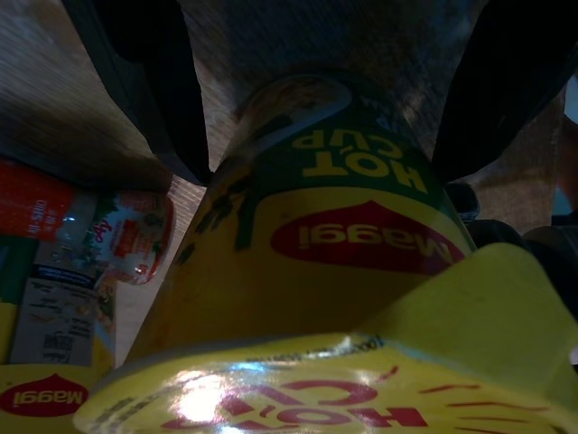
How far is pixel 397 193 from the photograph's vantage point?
0.212ft

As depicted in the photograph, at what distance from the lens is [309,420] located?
62mm

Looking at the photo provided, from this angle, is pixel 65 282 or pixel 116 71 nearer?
pixel 116 71

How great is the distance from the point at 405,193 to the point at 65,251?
0.156 meters

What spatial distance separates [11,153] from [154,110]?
0.110 metres

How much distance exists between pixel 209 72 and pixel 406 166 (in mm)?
83

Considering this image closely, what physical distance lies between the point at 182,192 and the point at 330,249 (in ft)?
0.458

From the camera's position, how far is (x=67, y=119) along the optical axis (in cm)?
13.1

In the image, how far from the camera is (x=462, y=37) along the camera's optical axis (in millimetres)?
126

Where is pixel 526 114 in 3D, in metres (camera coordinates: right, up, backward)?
(0.047, 0.022, -0.071)

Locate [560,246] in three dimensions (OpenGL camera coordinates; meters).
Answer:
(0.106, -0.008, -0.139)

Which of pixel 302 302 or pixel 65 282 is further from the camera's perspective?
pixel 65 282

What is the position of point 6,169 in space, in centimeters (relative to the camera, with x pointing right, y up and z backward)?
(-10.7, 2.1, -13.3)

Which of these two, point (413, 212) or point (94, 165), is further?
point (94, 165)

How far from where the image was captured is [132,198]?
0.155m

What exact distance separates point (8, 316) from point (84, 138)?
0.072m

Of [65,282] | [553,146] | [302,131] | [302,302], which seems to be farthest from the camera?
[553,146]

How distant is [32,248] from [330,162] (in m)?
0.145

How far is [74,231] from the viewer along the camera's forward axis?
0.144 meters

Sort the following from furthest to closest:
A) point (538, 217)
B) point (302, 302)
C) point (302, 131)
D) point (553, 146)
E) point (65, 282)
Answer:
point (538, 217), point (553, 146), point (65, 282), point (302, 131), point (302, 302)

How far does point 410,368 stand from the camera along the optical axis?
43 mm

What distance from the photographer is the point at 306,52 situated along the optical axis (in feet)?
0.403

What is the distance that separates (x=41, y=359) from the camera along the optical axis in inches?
5.21
